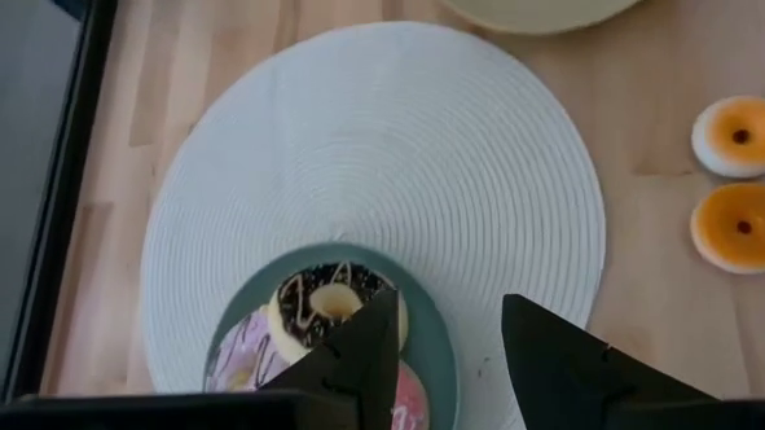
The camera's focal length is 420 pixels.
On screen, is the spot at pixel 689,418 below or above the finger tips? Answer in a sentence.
In the shot, the spot at pixel 689,418 is below the finger tips.
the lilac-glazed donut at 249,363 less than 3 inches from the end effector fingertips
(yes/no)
No
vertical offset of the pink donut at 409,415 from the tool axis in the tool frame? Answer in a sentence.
The gripper's vertical error to the pink donut at 409,415, expressed in its own frame, is 4.9 inches down.
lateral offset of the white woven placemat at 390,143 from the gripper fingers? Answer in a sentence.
Centering the tool tip on the white woven placemat calls for a sideways translation of 1.3 inches left.
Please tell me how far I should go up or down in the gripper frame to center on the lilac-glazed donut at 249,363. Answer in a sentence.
The TCP, moving up or down in the gripper's frame to center on the lilac-glazed donut at 249,363, needs to go 4.3 inches down.
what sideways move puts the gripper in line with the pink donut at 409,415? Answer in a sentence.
The left/right gap between the gripper fingers and the pink donut at 409,415 measures 0.6 inches left.
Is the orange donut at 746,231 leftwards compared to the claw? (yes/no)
No
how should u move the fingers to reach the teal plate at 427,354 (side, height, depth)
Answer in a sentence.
From the current fingertip position, the teal plate is reached by moving 0.2 inches left, 4.2 inches down and 5.1 inches forward.
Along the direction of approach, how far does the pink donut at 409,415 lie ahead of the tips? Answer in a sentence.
The gripper's remaining advance to be level with the pink donut at 409,415 is 3.8 inches.
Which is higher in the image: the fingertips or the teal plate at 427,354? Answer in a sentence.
In the image, the fingertips appear higher than the teal plate at 427,354.
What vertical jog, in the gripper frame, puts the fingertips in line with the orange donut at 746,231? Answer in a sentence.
The gripper's vertical error to the orange donut at 746,231, expressed in its own frame, is 0.8 inches down.
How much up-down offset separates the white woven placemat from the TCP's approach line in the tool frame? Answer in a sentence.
Seen from the wrist camera, the white woven placemat sits off the gripper axis vertically, at 0.5 inches up.
